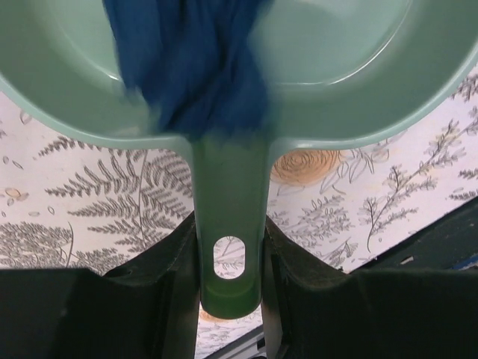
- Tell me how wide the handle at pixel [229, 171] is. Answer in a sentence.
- A gripper closing on the handle at pixel [229, 171] needs an opening of about 25 millimetres.
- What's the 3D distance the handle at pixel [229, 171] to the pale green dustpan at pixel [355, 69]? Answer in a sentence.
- Measured point to point, the handle at pixel [229, 171] and the pale green dustpan at pixel [355, 69] are 63 millimetres apart.
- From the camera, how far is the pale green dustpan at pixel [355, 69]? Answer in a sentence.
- As far as I can tell, the pale green dustpan at pixel [355, 69] is 111 millimetres from the camera.
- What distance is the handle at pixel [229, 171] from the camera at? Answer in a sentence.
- The distance between the lens and the handle at pixel [229, 171] is 101 millimetres.
